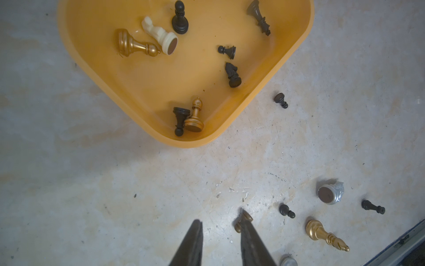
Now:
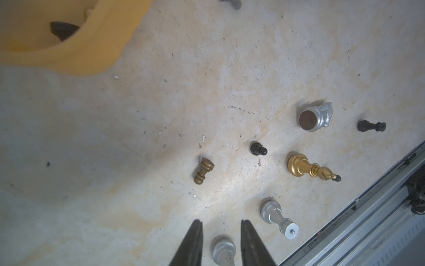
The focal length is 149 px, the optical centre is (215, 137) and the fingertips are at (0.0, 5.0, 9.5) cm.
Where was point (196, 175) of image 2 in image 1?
[237, 224]
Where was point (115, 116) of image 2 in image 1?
[190, 167]
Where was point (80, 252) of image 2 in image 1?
out of view
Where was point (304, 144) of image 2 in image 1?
[319, 212]
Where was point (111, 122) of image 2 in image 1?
[186, 171]
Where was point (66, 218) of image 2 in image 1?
[133, 242]
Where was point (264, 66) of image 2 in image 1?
[297, 147]
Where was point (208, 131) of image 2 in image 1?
[251, 189]
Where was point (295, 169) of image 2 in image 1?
[313, 233]
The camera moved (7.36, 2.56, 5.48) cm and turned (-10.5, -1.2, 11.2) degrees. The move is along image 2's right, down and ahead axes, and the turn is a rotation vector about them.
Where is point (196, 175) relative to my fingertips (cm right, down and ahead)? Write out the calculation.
Same point in image 1: (237, 224)
Lens distortion: small
With the camera's turn undone = (237, 224) rotated by (10.5, 1.2, -11.2) degrees = (251, 185)
Disparity in x = 251 - 196 = 55 px
Pixels from centre = 251 - 215 = 36 px
Depth = (focal length · move right - pixels from centre · move ahead) / disparity = (149 · 7.36 - 36 · 5.48) / 55 = (1096.64 - 197.28) / 55 = 899.36 / 55 = 16.4 cm
Right of the camera ≈ -2.2 cm
Down from the camera ≈ 3.9 cm
From the fingertips = (right, down, depth) - fingertips = (-2.2, 3.9, 16.4) - (0.0, 5.0, 9.5) = (-2.2, -1.1, 6.9) cm
Would closing now pinch that exact spot? no
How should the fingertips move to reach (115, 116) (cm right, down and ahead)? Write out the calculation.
Same point in image 1: (190, 167)
Lens distortion: small
With the camera's turn undone = (190, 167) rotated by (10.5, 1.2, -11.2) degrees = (197, 143)
Disparity in x = 197 - 115 = 82 px
Pixels from centre = 197 - 215 = -18 px
Depth = (focal length · move right - pixels from centre · move ahead) / disparity = (149 · 7.36 - (-18) · 5.48) / 82 = (1096.64 - (-98.64)) / 82 = 1195.28 / 82 = 14.6 cm
Right of the camera = (x - centre x) · depth / focal length = (115 - 215) · 14.6 / 149 = -9.8 cm
Down from the camera = (y - centre y) · depth / focal length = (116 - 137) · 14.6 / 149 = -2.1 cm
From the fingertips = (right, down, depth) - fingertips = (-9.8, -2.1, 14.6) - (0.0, 5.0, 9.5) = (-9.8, -7.1, 5.1) cm
Would closing now pinch that exact spot? no
